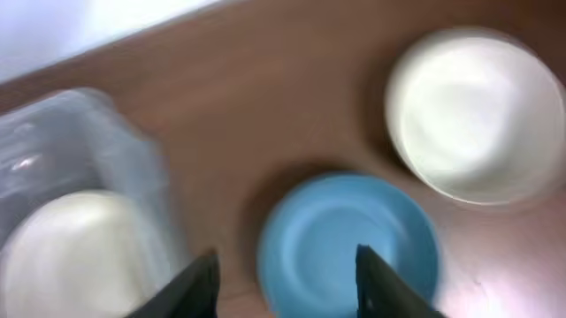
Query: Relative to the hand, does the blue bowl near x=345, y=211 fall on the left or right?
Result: right
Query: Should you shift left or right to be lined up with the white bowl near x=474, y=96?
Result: right
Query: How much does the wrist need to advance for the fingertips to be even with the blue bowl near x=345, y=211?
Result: 23.1 cm
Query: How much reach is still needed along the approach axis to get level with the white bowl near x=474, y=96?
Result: 30.7 cm
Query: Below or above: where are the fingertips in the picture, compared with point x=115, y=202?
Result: below
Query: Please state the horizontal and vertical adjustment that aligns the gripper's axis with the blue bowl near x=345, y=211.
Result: right by 8.0 cm, down by 14.1 cm
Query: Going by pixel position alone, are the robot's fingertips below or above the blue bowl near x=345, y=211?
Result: below
